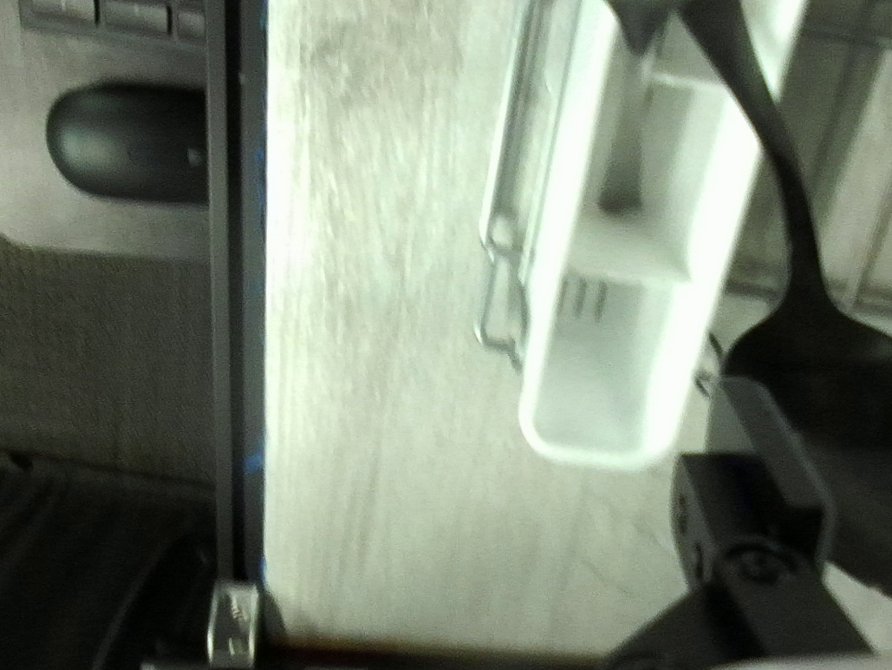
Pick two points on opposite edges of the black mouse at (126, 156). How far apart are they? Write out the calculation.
Real span: about 6.2 cm
Edge pixels: (125, 199), (128, 83)
Span in pixels = sqrt((128 - 125)^2 + (199 - 83)^2) = 116 px
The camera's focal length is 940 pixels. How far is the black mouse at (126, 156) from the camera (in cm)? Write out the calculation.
Depth = focal length * real span / span in pixels = 940 * 6.2 / 116 = 50.2 cm
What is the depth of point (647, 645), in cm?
11.2
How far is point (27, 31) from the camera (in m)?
0.506
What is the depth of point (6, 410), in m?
1.328
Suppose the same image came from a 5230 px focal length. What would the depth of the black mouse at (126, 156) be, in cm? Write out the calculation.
Depth = focal length * real span / span in pixels = 5230 * 6.2 / 116 = 279.5 cm
